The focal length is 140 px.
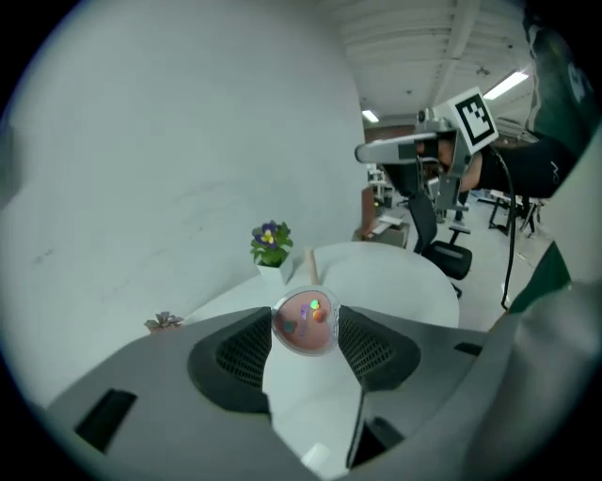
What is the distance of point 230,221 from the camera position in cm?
36.8

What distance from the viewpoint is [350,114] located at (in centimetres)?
86.1

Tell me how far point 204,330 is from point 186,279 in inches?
13.75

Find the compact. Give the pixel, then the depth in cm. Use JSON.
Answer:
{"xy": [305, 321], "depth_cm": 9.2}

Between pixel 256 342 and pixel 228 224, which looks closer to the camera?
pixel 256 342

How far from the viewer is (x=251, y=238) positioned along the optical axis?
1.400 ft

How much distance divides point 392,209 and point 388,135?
2.500 m

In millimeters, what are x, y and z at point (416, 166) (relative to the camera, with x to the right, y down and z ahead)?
(155, -99, 150)

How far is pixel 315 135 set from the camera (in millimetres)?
587

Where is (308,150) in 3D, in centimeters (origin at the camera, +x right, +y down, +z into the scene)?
(2.4, -39.1, 56.5)

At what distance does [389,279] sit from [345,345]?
0.280 meters

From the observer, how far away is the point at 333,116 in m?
0.681

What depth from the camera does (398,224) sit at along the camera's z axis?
1112 mm

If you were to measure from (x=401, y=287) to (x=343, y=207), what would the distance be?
0.739 meters

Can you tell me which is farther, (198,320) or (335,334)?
(198,320)

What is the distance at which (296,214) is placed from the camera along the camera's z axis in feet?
1.897

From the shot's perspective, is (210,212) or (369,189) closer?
(210,212)

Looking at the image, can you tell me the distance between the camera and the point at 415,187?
0.587 feet
